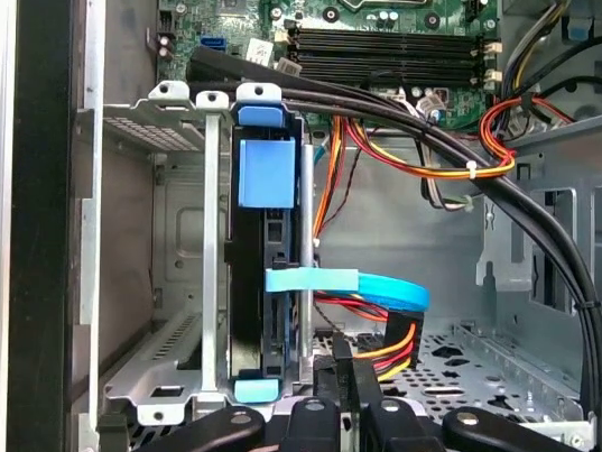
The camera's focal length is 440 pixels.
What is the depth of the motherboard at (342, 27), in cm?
31.5
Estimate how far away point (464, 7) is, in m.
0.326
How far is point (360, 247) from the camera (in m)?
0.331
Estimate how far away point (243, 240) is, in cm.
17.4
